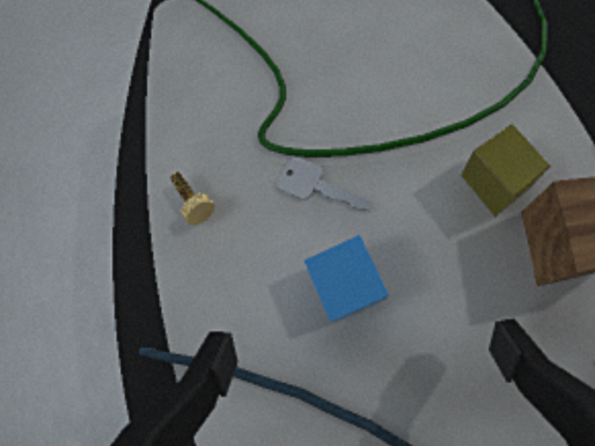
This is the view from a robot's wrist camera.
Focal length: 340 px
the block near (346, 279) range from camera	15.0 cm
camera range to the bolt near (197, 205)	18.6 cm
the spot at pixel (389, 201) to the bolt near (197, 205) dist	10.5 cm
